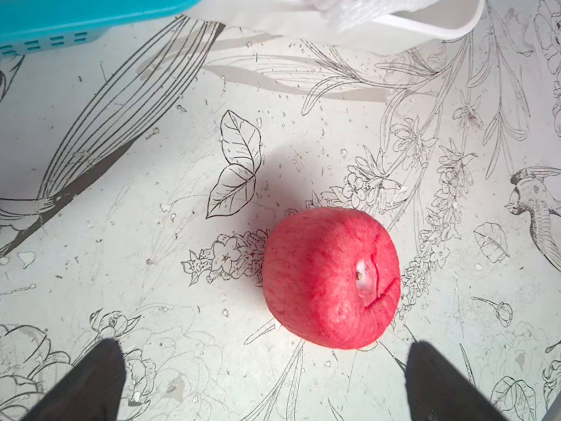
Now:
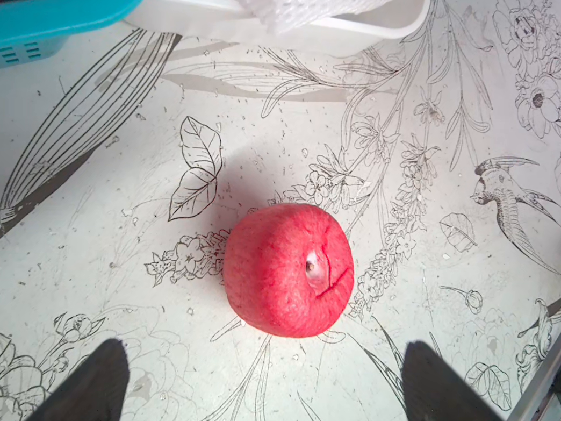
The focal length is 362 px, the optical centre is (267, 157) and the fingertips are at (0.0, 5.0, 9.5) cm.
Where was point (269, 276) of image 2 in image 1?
[320, 284]
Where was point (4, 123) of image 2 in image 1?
[44, 109]
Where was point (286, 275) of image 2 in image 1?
[338, 285]
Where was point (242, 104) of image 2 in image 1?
[283, 100]
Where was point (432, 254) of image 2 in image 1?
[465, 264]
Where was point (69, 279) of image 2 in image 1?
[105, 274]
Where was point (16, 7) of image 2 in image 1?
out of view
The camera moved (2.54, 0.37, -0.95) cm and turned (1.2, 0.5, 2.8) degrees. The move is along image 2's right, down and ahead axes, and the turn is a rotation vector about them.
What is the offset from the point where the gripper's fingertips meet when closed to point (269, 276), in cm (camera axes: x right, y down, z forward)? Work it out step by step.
In image 1: (320, 284)
Lens distortion: small
Corrected for the turn = (320, 284) rotated by (-1.2, -0.5, -2.8) degrees = (324, 290)
Parallax in x = 324 - 269 = 55 px
Pixels from centre = 324 - 267 = 57 px
Depth = (focal length * move right - pixels from centre * move ahead) / parallax = (362 * 2.54 - 57 * (-0.95)) / 55 = (919.48 - (-54.15)) / 55 = 973.63 / 55 = 17.7 cm
Right of the camera: about 0.1 cm
Down from the camera: about 5.5 cm
From the fingertips = (right, down, depth) - fingertips = (0.1, 5.5, 17.7) - (0.0, 5.0, 9.5) = (0.1, 0.5, 8.2) cm
Between the fingers? no
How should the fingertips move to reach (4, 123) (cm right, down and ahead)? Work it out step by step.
In image 1: (44, 109)
Lens distortion: small
Corrected for the turn = (44, 109) rotated by (-1.2, -0.5, -2.8) degrees = (38, 128)
Parallax in x = 38 - 4 = 34 px
Pixels from centre = 38 - 267 = -229 px
Depth = (focal length * move right - pixels from centre * move ahead) / parallax = (362 * 2.54 - (-229) * (-0.95)) / 34 = (919.48 - 217.55) / 34 = 701.93 / 34 = 20.6 cm
Right of the camera = (x - centre x) * depth / focal length = (4 - 267) * 20.6 / 362 = -15.0 cm
Down from the camera = (y - centre y) * depth / focal length = (123 - 157) * 20.6 / 362 = -1.9 cm
From the fingertips = (right, down, depth) - fingertips = (-15.0, -1.9, 20.6) - (0.0, 5.0, 9.5) = (-15.0, -6.9, 11.1) cm
Between the fingers? no
